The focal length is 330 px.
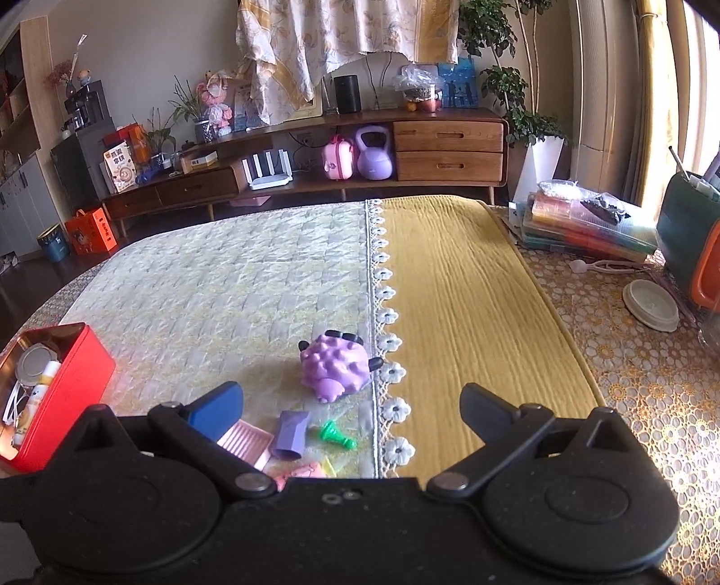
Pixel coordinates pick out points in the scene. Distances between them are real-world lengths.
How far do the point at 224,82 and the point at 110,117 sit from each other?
3.566 feet

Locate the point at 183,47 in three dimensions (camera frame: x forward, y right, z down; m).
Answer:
(1.372, -1.033, -1.581)

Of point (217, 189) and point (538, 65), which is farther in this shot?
point (217, 189)

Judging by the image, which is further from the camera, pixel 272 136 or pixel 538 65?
pixel 272 136

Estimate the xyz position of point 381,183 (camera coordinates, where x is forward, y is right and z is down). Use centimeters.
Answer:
(151.5, 13.1, -58.6)

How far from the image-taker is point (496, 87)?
49.44 inches

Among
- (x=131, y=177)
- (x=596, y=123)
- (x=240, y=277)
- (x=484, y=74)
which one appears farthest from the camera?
(x=131, y=177)

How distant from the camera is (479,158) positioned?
1.347 metres

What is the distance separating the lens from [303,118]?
1575 millimetres

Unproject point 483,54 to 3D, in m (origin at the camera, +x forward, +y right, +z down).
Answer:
(1.195, 0.628, -1.227)

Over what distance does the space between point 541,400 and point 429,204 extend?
36.7cm

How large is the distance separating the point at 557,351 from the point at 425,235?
24.2 cm

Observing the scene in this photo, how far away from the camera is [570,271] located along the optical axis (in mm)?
345

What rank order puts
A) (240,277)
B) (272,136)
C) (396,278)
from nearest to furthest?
1. (396,278)
2. (240,277)
3. (272,136)

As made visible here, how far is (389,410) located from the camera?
9.47 inches

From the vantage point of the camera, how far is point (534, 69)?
1111 mm

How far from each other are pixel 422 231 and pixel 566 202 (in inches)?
8.36

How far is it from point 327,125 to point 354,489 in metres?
1.635

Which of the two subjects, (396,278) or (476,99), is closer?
(396,278)

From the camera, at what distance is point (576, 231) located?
0.352 metres

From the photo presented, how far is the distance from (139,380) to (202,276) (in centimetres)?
18.3

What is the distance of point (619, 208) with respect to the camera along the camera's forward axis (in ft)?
1.076

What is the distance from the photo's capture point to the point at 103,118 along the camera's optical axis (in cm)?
165.7
